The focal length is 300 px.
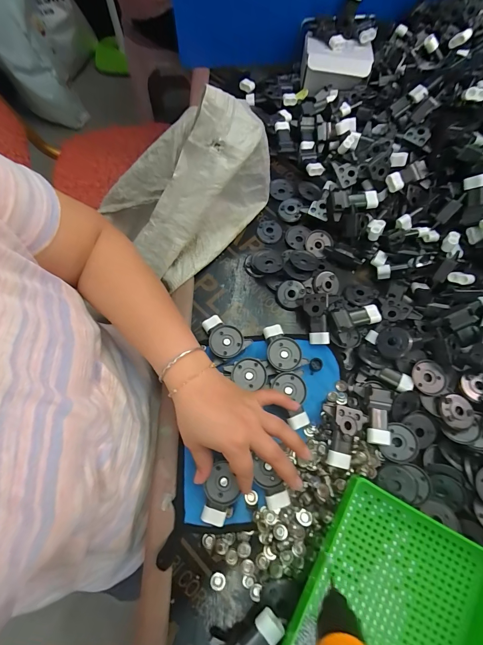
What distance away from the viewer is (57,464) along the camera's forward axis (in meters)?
0.23

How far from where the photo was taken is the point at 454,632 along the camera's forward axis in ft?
0.91

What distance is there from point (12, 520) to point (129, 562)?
0.30 meters

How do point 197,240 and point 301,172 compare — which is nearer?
point 197,240

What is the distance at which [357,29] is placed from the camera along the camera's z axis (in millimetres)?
544

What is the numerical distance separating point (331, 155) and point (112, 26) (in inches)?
69.47

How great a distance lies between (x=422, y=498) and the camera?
12.85 inches

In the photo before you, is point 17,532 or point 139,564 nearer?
point 17,532

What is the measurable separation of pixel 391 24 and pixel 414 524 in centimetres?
80.6

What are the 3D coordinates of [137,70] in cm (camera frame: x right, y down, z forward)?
(-39.7, -96.4, 114.5)

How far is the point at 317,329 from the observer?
396 mm

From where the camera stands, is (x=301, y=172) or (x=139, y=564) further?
(x=301, y=172)

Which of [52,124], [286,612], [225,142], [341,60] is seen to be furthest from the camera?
[52,124]

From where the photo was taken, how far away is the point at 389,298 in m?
0.41

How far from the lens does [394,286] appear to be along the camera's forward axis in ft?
1.41

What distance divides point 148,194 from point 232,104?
328mm

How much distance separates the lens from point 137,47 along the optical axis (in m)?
1.04

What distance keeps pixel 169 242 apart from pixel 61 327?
0.681ft

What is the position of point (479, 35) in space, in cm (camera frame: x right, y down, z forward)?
(37.3, -44.9, 46.9)

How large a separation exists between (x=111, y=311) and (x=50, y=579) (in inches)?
11.15

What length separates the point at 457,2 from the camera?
19.40 inches

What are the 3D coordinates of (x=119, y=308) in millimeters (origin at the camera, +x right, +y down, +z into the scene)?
(-128, -14, 314)

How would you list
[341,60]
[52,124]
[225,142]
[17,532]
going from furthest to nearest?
[52,124], [341,60], [225,142], [17,532]
